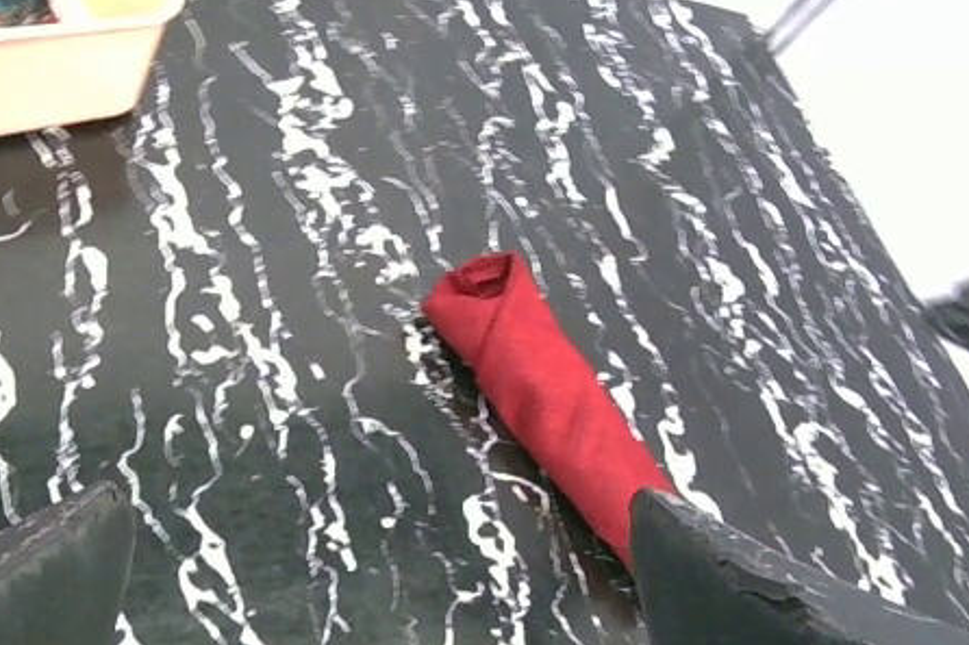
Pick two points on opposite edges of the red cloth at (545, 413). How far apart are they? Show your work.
Physical size ≈ 6.0 cm
Opposite edges: (514, 434), (597, 379)
Size in the image = √((597 - 514)² + (434 - 379)²) = 100 px
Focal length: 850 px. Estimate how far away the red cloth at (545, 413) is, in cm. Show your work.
Depth = focal length × physical size / size in the image = 850 × 6.0 / 100 = 51.0 cm
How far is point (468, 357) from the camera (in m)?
0.516
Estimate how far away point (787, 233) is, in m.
0.767
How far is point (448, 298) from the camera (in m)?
0.520
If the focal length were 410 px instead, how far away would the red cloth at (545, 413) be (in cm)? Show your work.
Depth = focal length × physical size / size in the image = 410 × 6.0 / 100 = 24.6 cm
